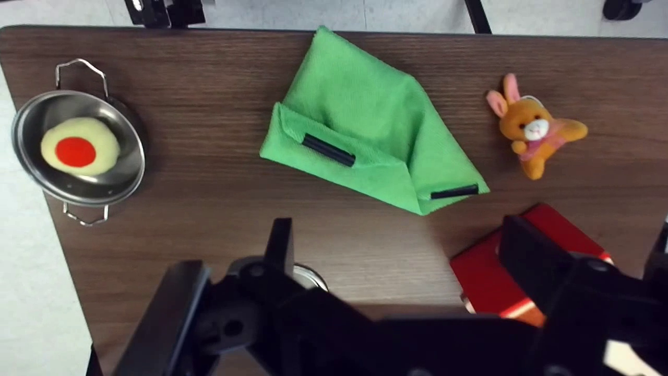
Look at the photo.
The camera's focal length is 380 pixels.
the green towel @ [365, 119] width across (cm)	10.5
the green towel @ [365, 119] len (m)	0.188
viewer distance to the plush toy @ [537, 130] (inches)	11.8
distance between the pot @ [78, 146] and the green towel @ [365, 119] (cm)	24.3
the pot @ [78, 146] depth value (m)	0.322
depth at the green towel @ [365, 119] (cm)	32.8
